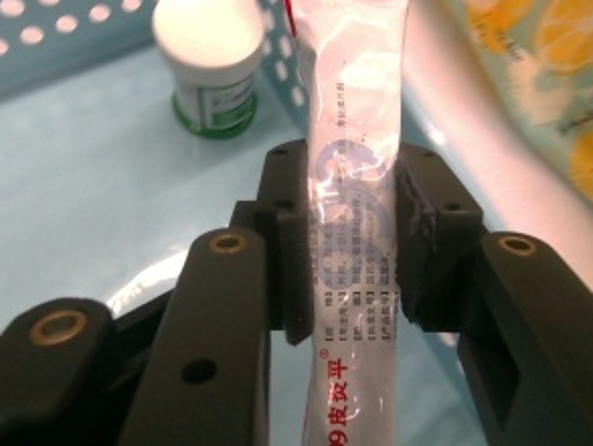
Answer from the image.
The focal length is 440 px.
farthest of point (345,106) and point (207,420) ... Point (345,106)
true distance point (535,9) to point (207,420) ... 229 mm
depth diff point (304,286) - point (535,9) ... -114 mm
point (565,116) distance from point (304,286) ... 202 mm
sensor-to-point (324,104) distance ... 89 mm
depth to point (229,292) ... 66 mm
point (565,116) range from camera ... 218 mm
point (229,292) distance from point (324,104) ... 45 mm
